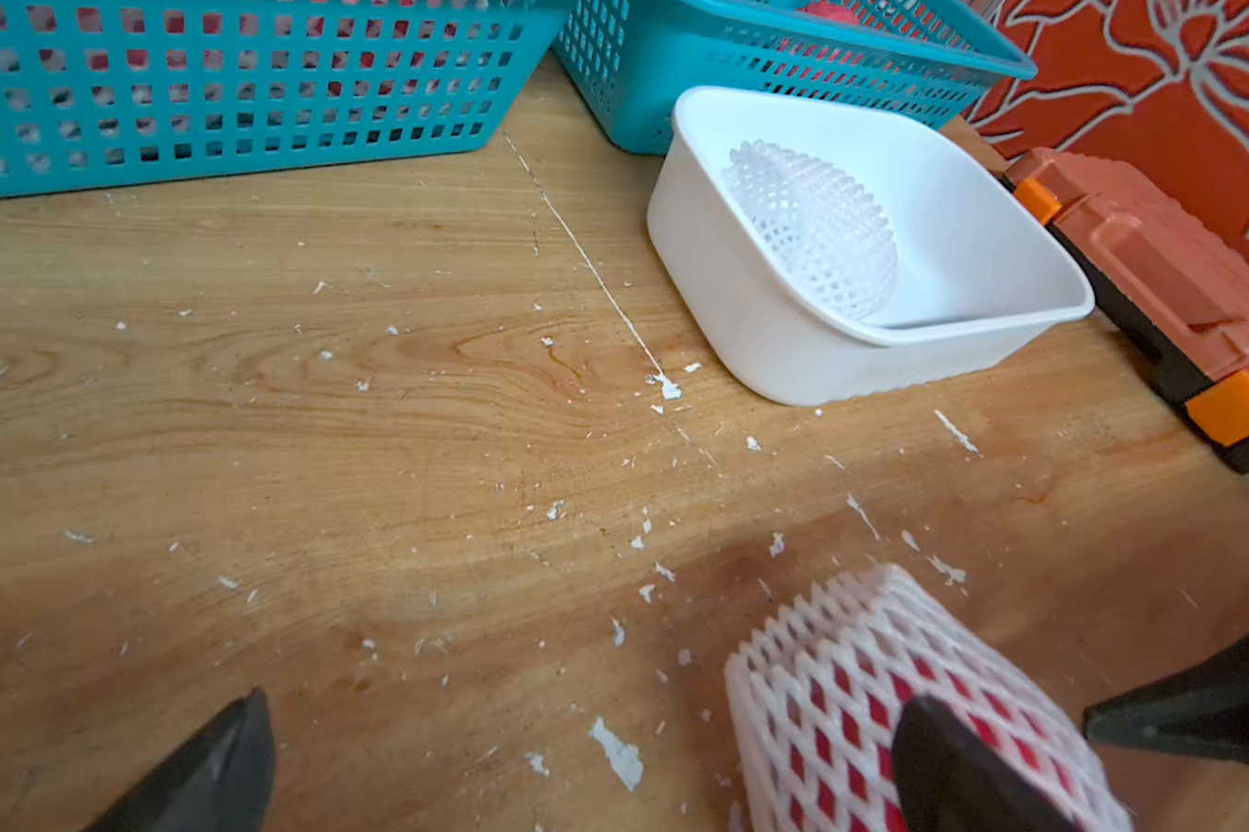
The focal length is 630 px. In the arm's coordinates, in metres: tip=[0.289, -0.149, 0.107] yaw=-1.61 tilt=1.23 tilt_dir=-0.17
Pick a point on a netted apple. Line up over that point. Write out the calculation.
Netted apple: pixel (826, 703)
Where the gripper would land: (466, 829)
Gap right in the picture ≈ 0.091 m
Gap up in the picture ≈ 0.027 m
Picture right, in the arm's axes = (cos(yaw), sin(yaw)) = (cos(-1.61), sin(-1.61)) = (-0.039, -0.999)
Picture up, in the arm's axes = (-sin(yaw), cos(yaw)) = (0.999, -0.039)
Move = gap right × picture right + gap up × picture up = 0.091 × (-0.039, -0.999) + 0.027 × (0.999, -0.039) = (0.023, -0.092) m
Goal = tip + move = (0.289, -0.149) + (0.023, -0.092) = (0.312, -0.241) m
Distance to move = √(0.023² + (-0.092)²) = 0.095 m
Lined up before the move (within 0.02 m)? 0.095 ≥ 0.02, so no
